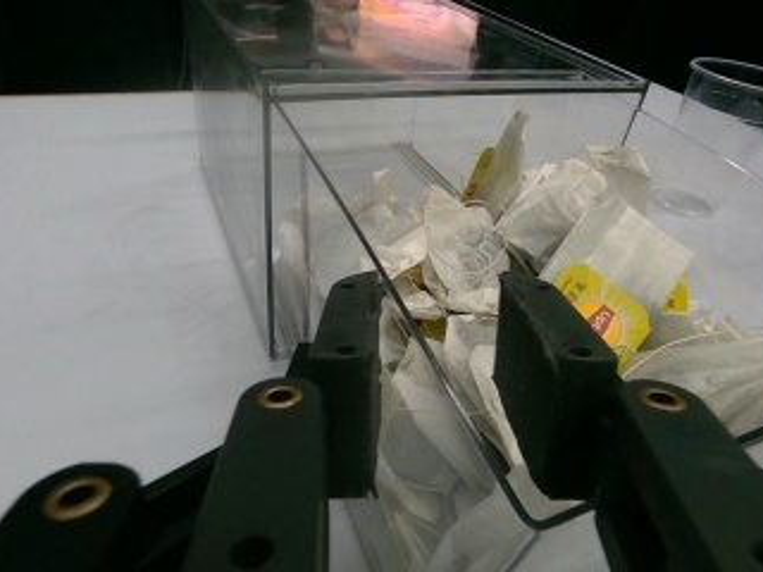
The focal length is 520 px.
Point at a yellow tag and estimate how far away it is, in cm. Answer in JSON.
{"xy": [613, 315], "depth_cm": 16.7}
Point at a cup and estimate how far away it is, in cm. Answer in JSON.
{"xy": [740, 96], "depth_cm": 31.7}
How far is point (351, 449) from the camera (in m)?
0.08
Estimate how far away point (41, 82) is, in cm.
160.5
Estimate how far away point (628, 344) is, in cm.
16.4
